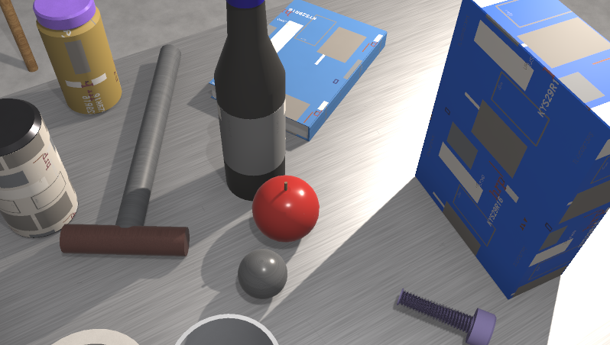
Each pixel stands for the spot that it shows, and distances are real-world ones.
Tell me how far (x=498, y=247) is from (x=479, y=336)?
80 mm

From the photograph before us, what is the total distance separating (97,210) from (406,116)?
1.123 ft

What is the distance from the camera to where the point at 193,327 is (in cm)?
39.0

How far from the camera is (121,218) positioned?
54.2 cm

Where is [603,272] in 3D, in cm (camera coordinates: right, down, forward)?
(27.3, 9.2, 54.8)

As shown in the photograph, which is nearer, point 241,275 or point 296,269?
point 241,275

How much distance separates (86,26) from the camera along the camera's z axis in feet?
1.892

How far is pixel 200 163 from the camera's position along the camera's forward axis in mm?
617

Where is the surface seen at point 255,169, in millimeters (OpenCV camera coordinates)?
(-45, -3, 550)

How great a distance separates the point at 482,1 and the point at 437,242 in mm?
228

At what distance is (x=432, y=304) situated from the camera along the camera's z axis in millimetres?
502

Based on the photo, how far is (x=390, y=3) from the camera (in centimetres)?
80.4

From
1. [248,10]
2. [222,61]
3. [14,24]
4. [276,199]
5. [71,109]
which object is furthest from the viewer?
[14,24]

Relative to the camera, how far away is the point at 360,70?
0.697m

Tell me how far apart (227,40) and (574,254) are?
343 millimetres

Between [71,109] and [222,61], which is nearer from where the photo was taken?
[222,61]

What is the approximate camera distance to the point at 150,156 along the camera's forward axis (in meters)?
0.592

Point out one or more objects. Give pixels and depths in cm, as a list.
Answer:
- jar (78, 49): 58.4 cm
- hammer (138, 185): 56.5 cm
- bolt (472, 326): 48.8 cm
- book (319, 61): 69.0 cm
